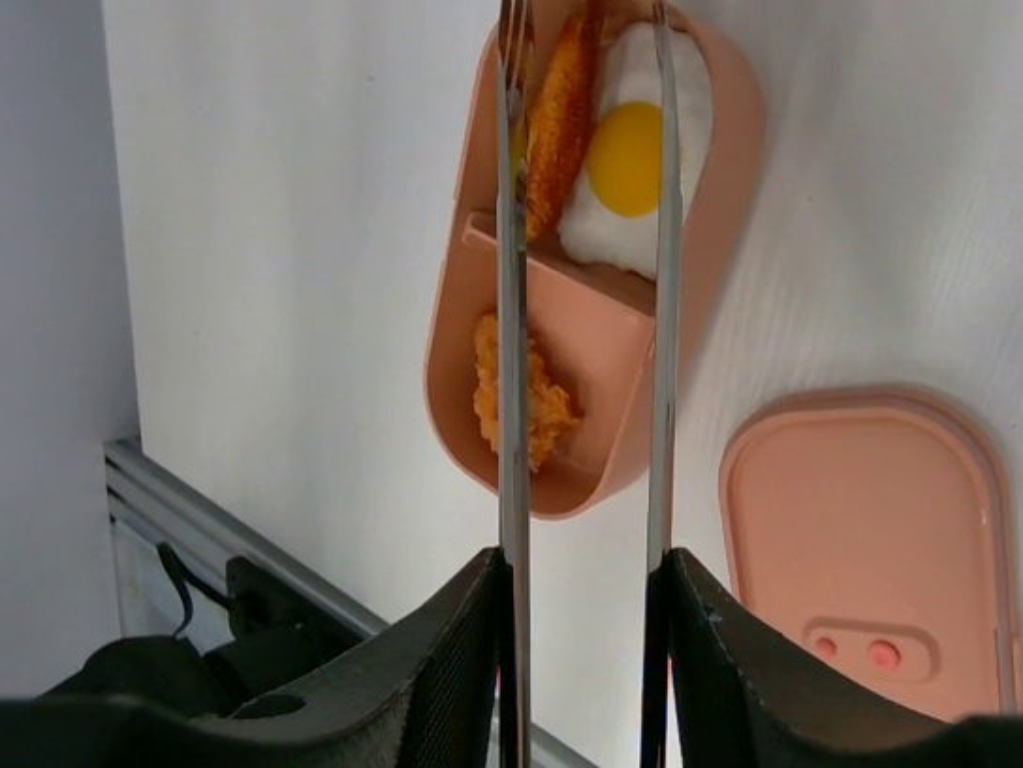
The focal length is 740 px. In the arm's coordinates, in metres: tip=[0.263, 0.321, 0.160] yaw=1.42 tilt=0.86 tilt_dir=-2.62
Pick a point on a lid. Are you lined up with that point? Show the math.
Lid: pixel (862, 499)
Going straight down, the gripper lands at: (818, 440)
Offset right in the picture ≈ 0.016 m
Offset up in the picture ≈ -0.020 m
Picture right, in the arm's axes = (cos(yaw), sin(yaw)) = (cos(1.42), sin(1.42)) = (0.150, 0.989)
Picture up, in the arm's axes = (-sin(yaw), cos(yaw)) = (-0.989, 0.150)
Move = offset right × picture right + offset up × picture up = 0.016 × (0.150, 0.989) + (-0.020) × (-0.989, 0.150) = (0.022, 0.013) m
Goal = tip + move = (0.263, 0.321) + (0.022, 0.013) = (0.285, 0.334) m
Distance to move = √(0.022² + 0.013²) = 0.026 m
Lined up (within 0.02 m)? 0.026 ≥ 0.02, so no
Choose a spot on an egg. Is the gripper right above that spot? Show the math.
Egg: pixel (608, 224)
Going straight down, the gripper lands at: (818, 440)
Offset right in the picture ≈ -0.085 m
Offset up in the picture ≈ 0.074 m
Picture right, in the arm's axes = (cos(yaw), sin(yaw)) = (cos(1.42), sin(1.42)) = (0.150, 0.989)
Picture up, in the arm's axes = (-sin(yaw), cos(yaw)) = (-0.989, 0.150)
Move = offset right × picture right + offset up × picture up = -0.085 × (0.150, 0.989) + 0.074 × (-0.989, 0.150) = (-0.086, -0.073) m
Goal = tip + move = (0.263, 0.321) + (-0.086, -0.073) = (0.177, 0.248) m
Distance to move = √((-0.086)² + (-0.073)²) = 0.113 m
Lined up (within 0.02 m)? 0.113 ≥ 0.02, so no
